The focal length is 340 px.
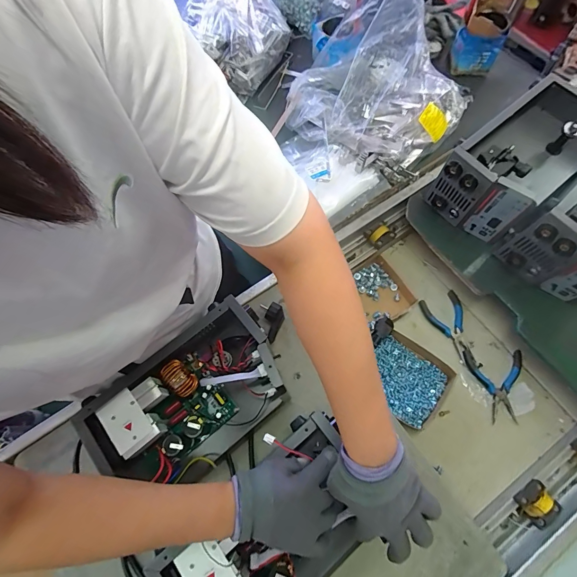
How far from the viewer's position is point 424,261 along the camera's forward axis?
0.79 metres

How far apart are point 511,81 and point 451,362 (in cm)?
75.5

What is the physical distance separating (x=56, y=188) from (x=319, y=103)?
2.405 feet

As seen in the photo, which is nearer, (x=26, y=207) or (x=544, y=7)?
(x=26, y=207)

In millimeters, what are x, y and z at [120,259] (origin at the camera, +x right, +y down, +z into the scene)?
(-138, -24, 278)

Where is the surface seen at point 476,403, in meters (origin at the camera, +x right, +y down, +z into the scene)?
(0.375, 0.228, 0.676)

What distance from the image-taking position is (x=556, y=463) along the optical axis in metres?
0.63

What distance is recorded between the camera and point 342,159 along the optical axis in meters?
0.80

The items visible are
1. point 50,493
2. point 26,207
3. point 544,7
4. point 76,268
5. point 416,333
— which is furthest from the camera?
point 544,7

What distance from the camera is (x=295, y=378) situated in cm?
63.4

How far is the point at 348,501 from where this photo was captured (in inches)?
14.41

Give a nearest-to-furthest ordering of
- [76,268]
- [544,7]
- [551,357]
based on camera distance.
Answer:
1. [76,268]
2. [551,357]
3. [544,7]

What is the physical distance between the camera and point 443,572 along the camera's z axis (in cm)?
51.9

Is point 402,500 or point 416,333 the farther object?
point 416,333

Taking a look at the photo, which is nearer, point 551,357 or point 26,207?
point 26,207

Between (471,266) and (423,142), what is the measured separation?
299 mm

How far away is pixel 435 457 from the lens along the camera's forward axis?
0.63 m

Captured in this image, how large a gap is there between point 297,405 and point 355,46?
2.650ft

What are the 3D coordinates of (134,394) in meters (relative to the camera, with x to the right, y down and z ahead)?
(-0.220, 0.152, 0.484)

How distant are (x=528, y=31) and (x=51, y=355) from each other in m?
2.40

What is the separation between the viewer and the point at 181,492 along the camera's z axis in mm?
378

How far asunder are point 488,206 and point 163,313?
59.7 cm

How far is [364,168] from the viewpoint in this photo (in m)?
0.77
